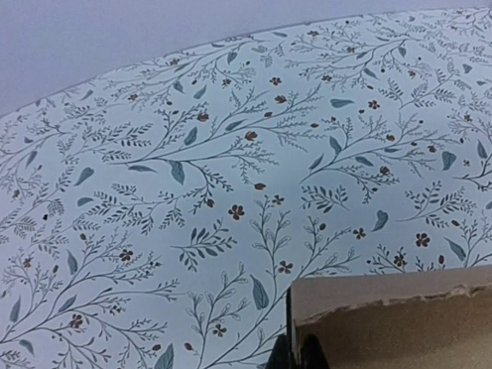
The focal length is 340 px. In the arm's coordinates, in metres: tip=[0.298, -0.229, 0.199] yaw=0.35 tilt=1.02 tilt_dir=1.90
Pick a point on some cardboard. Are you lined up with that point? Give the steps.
Cardboard: at (452, 344)
Spot straight below the gripper: (288, 365)
Error right in the picture ~ 0.062 m
Error up in the picture ~ 0.000 m
Picture right, in the arm's axes = (cos(yaw), sin(yaw)) = (cos(0.35), sin(0.35)) = (0.939, 0.343)
Picture up, in the arm's axes = (-sin(yaw), cos(yaw)) = (-0.343, 0.939)
Move = error right * picture right + error up * picture up = 0.062 * (0.939, 0.343) + 0.000 * (-0.343, 0.939) = (0.058, 0.021) m
Target = tip + move = (0.298, -0.229) + (0.058, 0.021) = (0.356, -0.208) m
Length of the move = sqrt(0.058**2 + 0.021**2) = 0.062 m
Lined up (within 0.02 m)? 0.062 >= 0.02, so no
